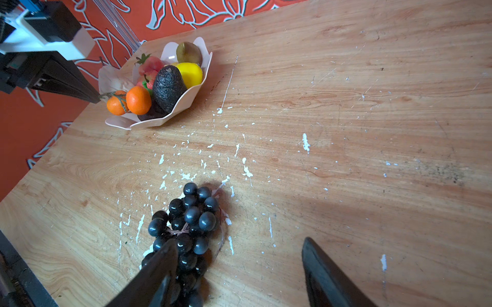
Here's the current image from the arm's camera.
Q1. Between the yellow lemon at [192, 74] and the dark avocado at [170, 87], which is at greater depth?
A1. the yellow lemon

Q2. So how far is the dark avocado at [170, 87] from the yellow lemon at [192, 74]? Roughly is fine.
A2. 7 centimetres

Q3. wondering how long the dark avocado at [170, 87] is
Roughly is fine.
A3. 7 centimetres

